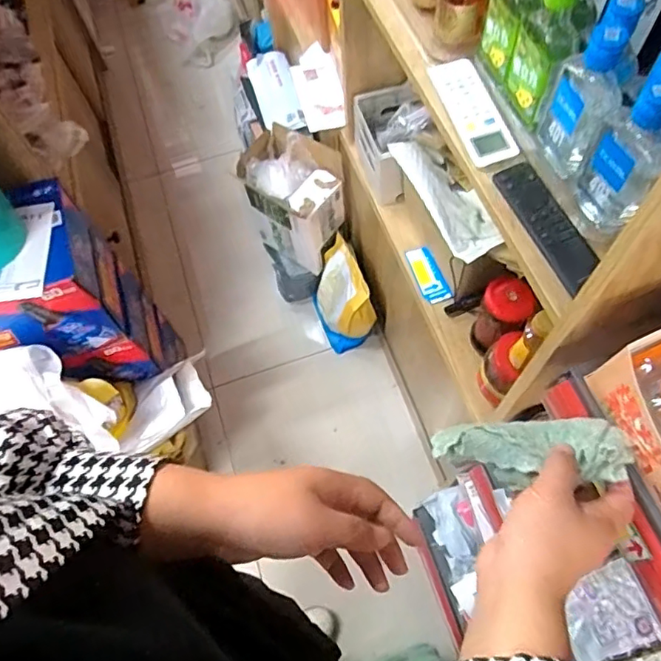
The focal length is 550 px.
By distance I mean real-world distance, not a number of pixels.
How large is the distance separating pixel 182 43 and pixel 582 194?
1.95 m

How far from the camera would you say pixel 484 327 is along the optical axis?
77.8 cm

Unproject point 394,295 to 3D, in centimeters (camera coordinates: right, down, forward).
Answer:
(14.9, -8.2, 127.4)

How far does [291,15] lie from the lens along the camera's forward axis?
1.11 m

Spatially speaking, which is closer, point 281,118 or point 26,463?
point 26,463

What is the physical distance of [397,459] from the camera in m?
1.38

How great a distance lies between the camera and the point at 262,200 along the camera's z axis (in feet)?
4.18

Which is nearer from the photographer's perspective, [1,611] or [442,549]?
[1,611]

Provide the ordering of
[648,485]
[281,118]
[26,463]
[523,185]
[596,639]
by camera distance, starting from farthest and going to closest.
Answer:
[281,118] > [596,639] > [523,185] > [648,485] > [26,463]

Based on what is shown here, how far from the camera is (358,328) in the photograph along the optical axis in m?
1.40

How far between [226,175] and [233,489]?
65.54 inches

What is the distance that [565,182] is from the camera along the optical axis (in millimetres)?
515

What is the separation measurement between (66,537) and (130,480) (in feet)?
0.34

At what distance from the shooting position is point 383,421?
141.2 cm

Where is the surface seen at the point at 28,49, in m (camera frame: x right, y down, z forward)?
(-0.638, -0.593, 1.159)

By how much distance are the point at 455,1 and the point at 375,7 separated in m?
0.13

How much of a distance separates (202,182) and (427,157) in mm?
1243

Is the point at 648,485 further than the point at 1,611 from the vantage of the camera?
Yes

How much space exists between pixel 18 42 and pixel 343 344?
3.280ft

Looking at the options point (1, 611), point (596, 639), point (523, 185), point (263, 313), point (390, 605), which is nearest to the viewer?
point (1, 611)

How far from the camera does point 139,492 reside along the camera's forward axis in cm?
33.6

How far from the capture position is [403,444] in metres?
1.39

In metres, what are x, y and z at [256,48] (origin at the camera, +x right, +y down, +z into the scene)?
(-0.199, -0.765, 1.486)
